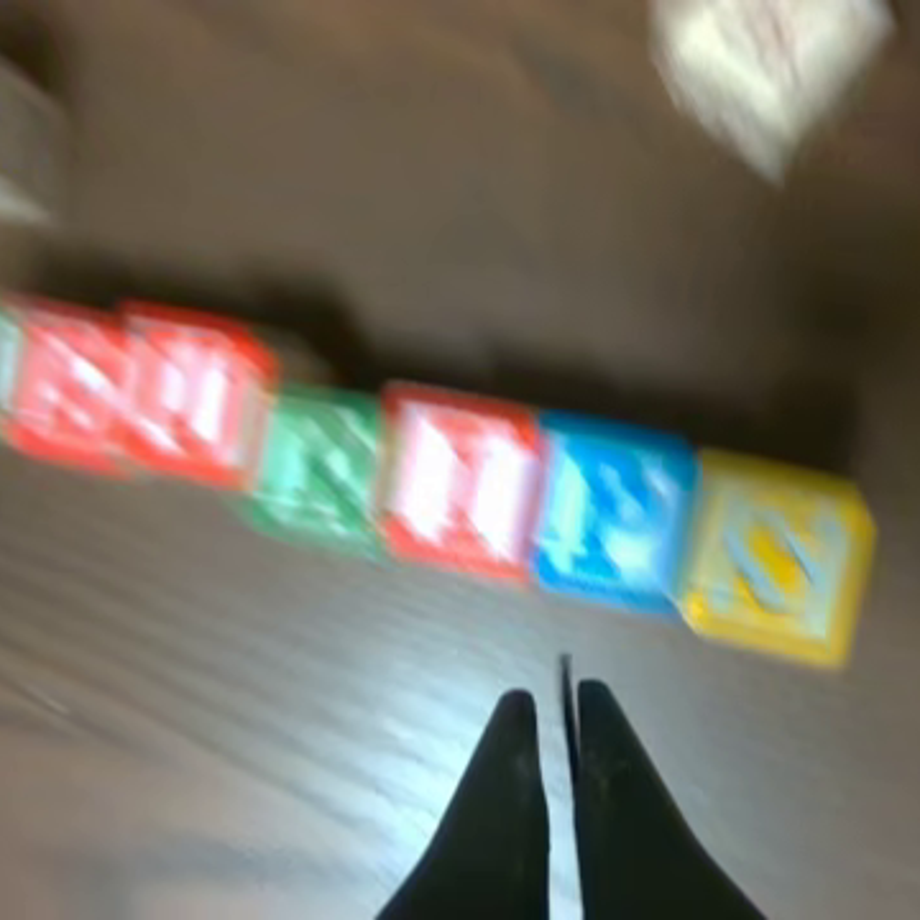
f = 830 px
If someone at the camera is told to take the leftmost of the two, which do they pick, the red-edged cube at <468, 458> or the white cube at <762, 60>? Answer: the red-edged cube
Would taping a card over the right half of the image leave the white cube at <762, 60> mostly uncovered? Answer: no
